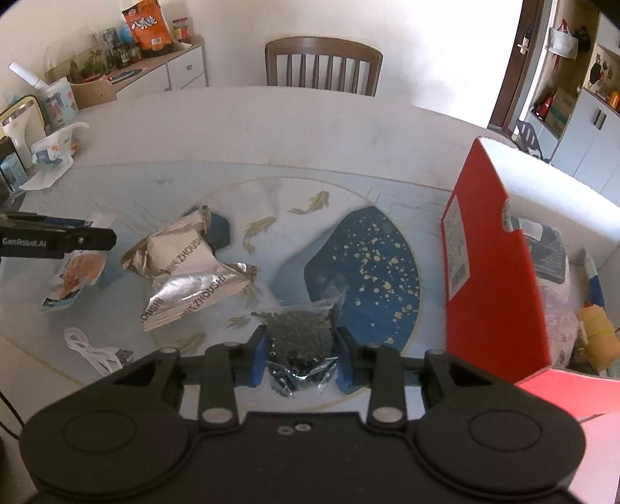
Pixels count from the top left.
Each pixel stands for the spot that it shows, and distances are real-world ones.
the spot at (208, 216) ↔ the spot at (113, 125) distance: 43.9 cm
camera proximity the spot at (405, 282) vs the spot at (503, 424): the spot at (503, 424)
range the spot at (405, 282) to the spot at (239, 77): 123.7 cm
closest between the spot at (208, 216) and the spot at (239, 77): the spot at (208, 216)
